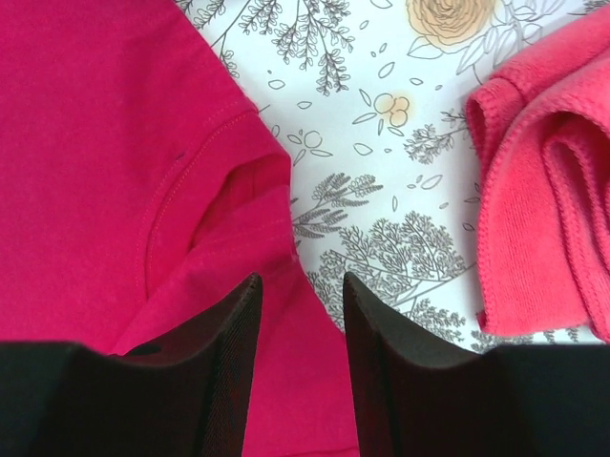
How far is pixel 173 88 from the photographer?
0.529 feet

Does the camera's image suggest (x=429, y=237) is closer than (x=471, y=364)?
No

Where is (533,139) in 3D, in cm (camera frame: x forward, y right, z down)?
(15.9, 9.7, -3.8)

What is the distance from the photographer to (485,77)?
0.173 m

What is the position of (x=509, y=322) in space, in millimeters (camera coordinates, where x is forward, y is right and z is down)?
(190, 105, 48)

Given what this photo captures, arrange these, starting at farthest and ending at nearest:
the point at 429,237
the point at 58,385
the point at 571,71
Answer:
1. the point at 429,237
2. the point at 571,71
3. the point at 58,385

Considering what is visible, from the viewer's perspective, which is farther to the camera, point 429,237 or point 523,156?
point 429,237

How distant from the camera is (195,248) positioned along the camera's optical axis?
0.572ft

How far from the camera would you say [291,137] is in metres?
0.174

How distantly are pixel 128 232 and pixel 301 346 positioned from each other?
10.5 centimetres

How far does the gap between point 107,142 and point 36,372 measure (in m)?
0.155

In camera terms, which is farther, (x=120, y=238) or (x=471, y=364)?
(x=120, y=238)

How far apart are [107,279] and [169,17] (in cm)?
12.2

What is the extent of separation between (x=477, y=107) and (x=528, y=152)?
3.0 cm

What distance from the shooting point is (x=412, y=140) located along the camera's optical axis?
178mm

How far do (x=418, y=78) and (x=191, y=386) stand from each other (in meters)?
0.162

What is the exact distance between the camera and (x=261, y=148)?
16.3cm

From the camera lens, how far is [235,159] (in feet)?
0.547

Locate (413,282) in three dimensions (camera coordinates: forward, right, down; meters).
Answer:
(0.199, 0.058, 0.029)

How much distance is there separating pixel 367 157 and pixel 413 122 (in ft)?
0.089

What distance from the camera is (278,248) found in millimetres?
171

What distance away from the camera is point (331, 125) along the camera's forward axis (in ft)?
0.570

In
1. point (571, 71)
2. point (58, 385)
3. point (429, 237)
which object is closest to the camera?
point (58, 385)
